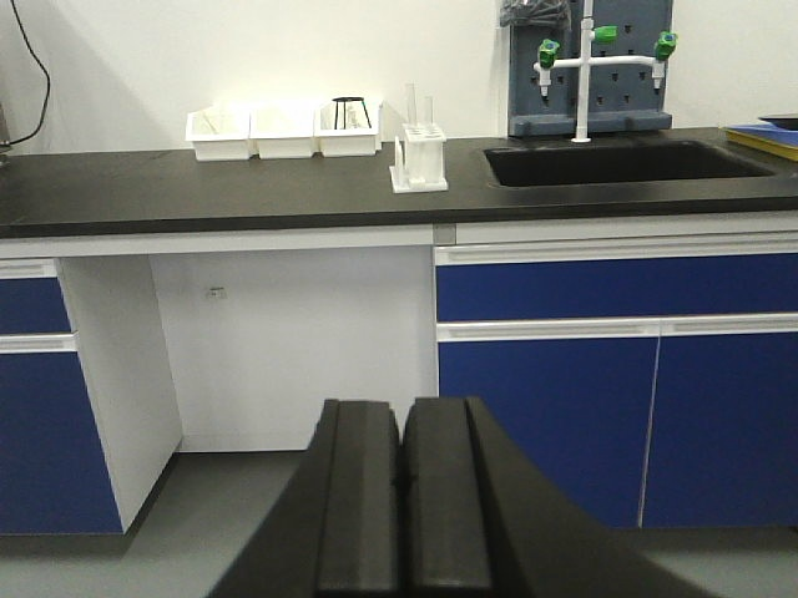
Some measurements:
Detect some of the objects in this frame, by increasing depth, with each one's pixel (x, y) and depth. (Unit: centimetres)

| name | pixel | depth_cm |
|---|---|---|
| white test tube rack | [419, 156] | 111.7 |
| blue cabinet | [579, 410] | 113.2 |
| blue cabinet | [725, 439] | 114.0 |
| yellow tray | [789, 152] | 122.5 |
| blue cabinet | [54, 475] | 123.5 |
| blue book | [772, 132] | 126.3 |
| white lab faucet | [665, 46] | 127.4 |
| black sink | [675, 160] | 147.3 |
| white plastic bin | [360, 136] | 148.7 |
| white plastic bin | [216, 133] | 156.4 |
| blue pegboard drying rack | [624, 97] | 162.1 |
| white plastic bin | [278, 130] | 167.8 |

